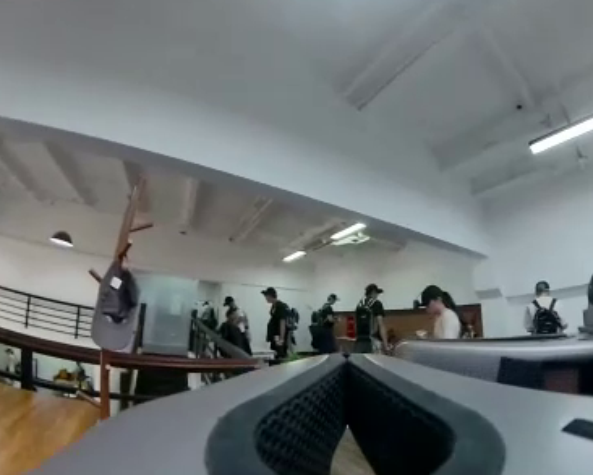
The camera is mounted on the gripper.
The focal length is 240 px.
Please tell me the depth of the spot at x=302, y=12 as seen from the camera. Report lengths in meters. Roughly 1.67 m.
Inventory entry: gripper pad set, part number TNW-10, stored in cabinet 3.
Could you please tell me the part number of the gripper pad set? TNW-10
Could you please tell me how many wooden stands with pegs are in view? One
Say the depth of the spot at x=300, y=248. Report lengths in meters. Estimated at 5.64 m.
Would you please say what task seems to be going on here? No clear task can be made out, though several people are standing about in the background.
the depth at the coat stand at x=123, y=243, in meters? Approximately 0.78 m.
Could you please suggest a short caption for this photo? People gathered in a white-walled room
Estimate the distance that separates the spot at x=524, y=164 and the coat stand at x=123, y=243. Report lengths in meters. Looks like 4.09 m.
